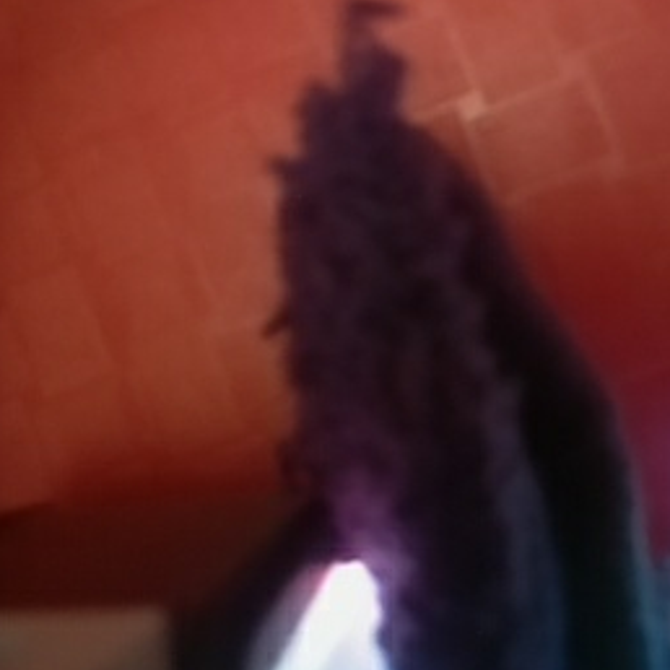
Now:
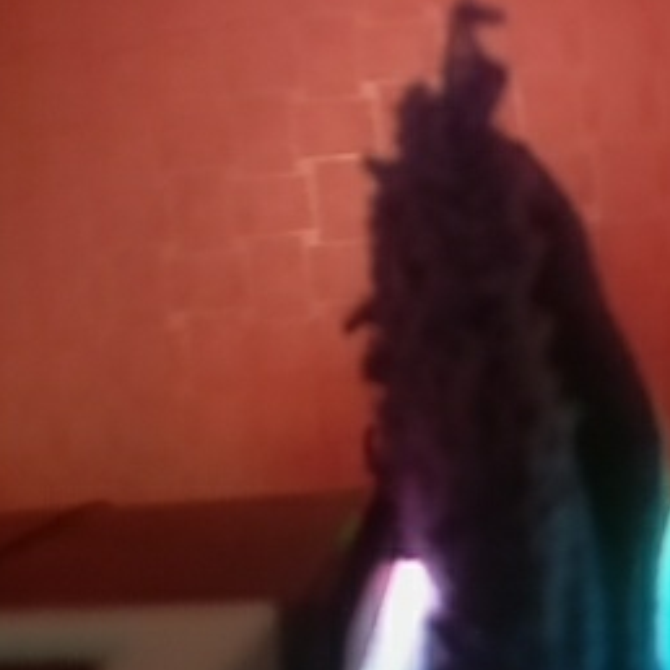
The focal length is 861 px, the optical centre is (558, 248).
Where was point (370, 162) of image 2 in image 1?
moved
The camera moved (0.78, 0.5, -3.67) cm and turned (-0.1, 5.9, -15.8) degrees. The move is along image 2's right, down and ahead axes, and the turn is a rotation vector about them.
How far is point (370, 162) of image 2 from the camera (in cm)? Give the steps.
In image 1: it moved, so can't triangulate
Depth by eye: about 9.7 cm
